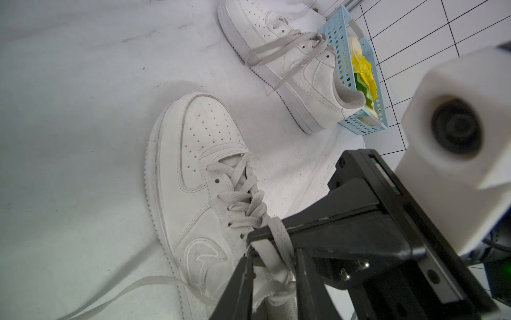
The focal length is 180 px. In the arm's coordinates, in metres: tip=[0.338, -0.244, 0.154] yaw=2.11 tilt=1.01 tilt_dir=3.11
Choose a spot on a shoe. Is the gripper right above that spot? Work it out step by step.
Shoe: at (297, 68)
Where the gripper would land: (264, 262)
Offset right in the image ~ 0.117 m
Offset up in the image ~ 0.238 m
Image right, in the arm's axes = (cos(yaw), sin(yaw)) = (cos(2.11), sin(2.11)) = (-0.513, 0.858)
Image up, in the arm's axes = (-sin(yaw), cos(yaw)) = (-0.858, -0.513)
Move = offset right * image right + offset up * image up = 0.117 * (-0.513, 0.858) + 0.238 * (-0.858, -0.513) = (-0.264, -0.022) m
Goal = tip + move = (0.338, -0.244) + (-0.264, -0.022) = (0.074, -0.266) m
Length of the move = sqrt((-0.264)**2 + (-0.022)**2) = 0.265 m
Lined up (within 0.02 m)? 0.265 >= 0.02, so no
